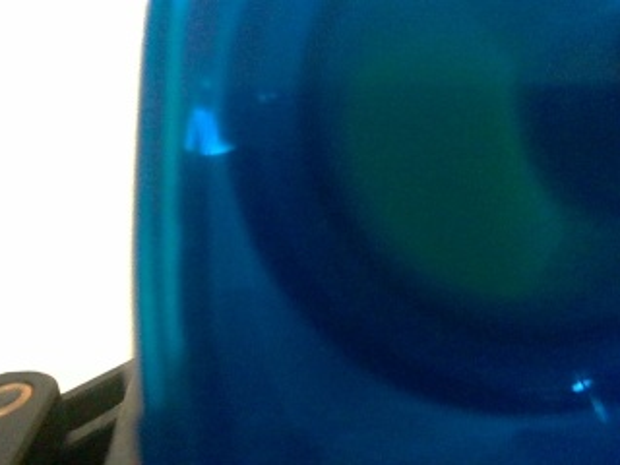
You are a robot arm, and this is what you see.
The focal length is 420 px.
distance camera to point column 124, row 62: 19.8 cm
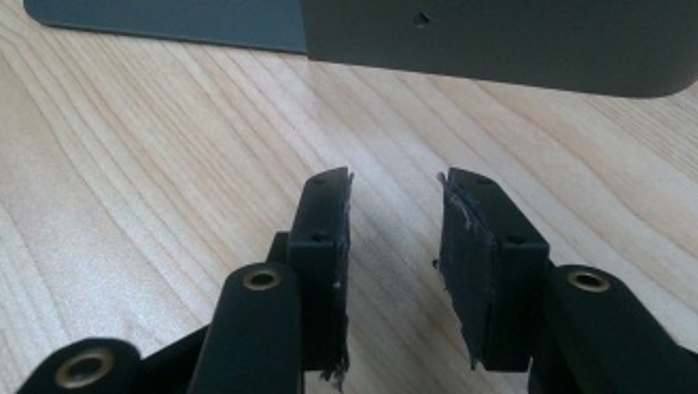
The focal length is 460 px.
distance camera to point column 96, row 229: 11.8 cm
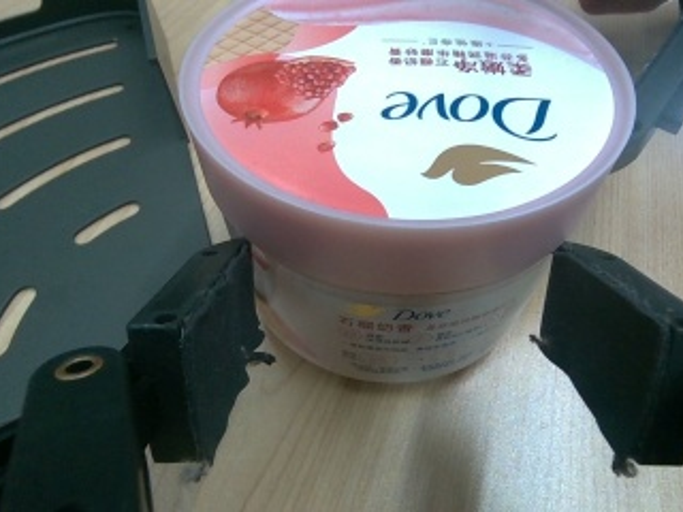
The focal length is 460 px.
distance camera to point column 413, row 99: 8.4 cm
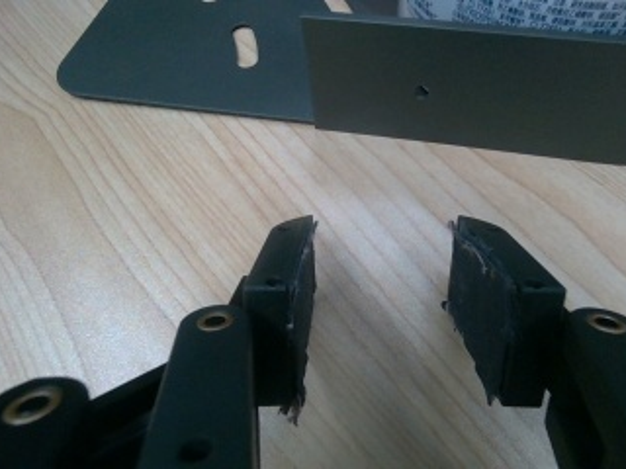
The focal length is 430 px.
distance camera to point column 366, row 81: 11.8 cm
